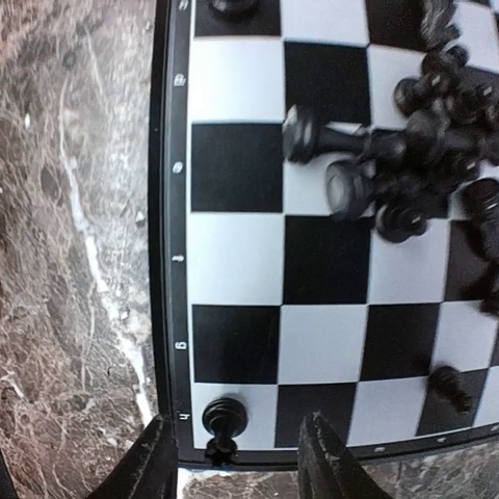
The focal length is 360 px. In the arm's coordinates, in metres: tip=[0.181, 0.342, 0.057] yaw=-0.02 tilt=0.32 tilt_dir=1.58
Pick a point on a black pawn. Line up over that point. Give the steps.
Black pawn: pixel (224, 416)
Going straight down, the gripper lands at: (239, 378)
Error right in the image ≈ -0.006 m
Error up in the image ≈ -0.012 m
Image right, in the arm's axes = (cos(yaw), sin(yaw)) = (cos(-0.02), sin(-0.02)) = (1.000, -0.020)
Image up, in the arm's axes = (-sin(yaw), cos(yaw)) = (0.020, 1.000)
Move = error right × image right + error up × image up = -0.006 × (1.000, -0.020) + (-0.012) × (0.020, 1.000) = (-0.006, -0.012) m
Target = tip + move = (0.181, 0.342) + (-0.006, -0.012) = (0.175, 0.330) m
Distance to move = √((-0.006)² + (-0.012)²) = 0.013 m
Lined up to begin with (within 0.02 m)? 0.013 < 0.02, so yes
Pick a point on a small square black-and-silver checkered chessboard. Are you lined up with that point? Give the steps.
Small square black-and-silver checkered chessboard: pixel (314, 314)
Going straight down, the gripper lands at: (239, 378)
Error right in the image ≈ 0.026 m
Error up in the image ≈ 0.026 m
Image right, in the arm's axes = (cos(yaw), sin(yaw)) = (cos(-0.02), sin(-0.02)) = (1.000, -0.020)
Image up, in the arm's axes = (-sin(yaw), cos(yaw)) = (0.020, 1.000)
Move = error right × image right + error up × image up = 0.026 × (1.000, -0.020) + 0.026 × (0.020, 1.000) = (0.027, 0.025) m
Target = tip + move = (0.181, 0.342) + (0.027, 0.025) = (0.208, 0.367) m
Distance to move = √(0.027² + 0.025²) = 0.037 m
Lined up (within 0.02 m)? 0.037 ≥ 0.02, so no
